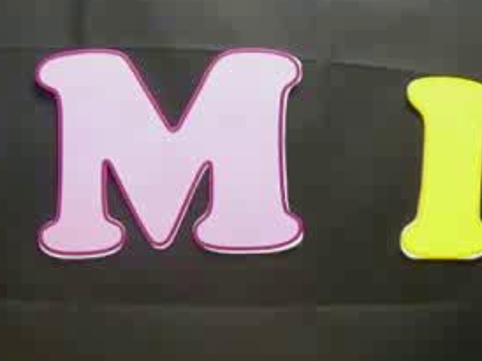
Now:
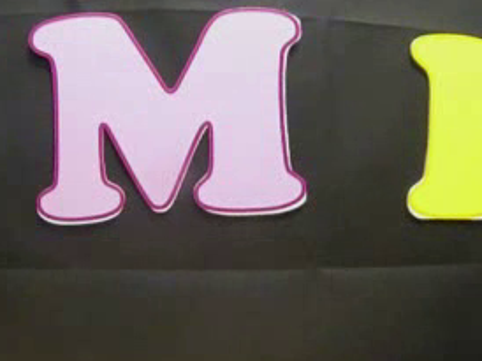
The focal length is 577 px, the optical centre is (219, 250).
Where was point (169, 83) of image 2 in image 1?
[172, 122]
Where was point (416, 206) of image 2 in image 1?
[408, 246]
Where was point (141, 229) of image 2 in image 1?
[140, 264]
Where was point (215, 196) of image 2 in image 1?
[214, 234]
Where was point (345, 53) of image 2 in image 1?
[343, 95]
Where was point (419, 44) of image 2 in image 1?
[415, 87]
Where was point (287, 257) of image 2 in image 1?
[282, 295]
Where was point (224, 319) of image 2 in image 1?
[219, 352]
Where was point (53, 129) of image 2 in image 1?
[57, 164]
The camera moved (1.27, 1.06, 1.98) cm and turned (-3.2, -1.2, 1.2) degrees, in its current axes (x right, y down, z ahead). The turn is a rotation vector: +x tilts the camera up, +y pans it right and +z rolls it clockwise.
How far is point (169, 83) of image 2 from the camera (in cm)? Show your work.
In image 1: (172, 122)
Lens distortion: too large to triangulate
Estimated depth ≈ 72.7 cm
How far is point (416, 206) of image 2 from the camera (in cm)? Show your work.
In image 1: (408, 246)
Lens distortion: too large to triangulate
Estimated depth ≈ 79.1 cm
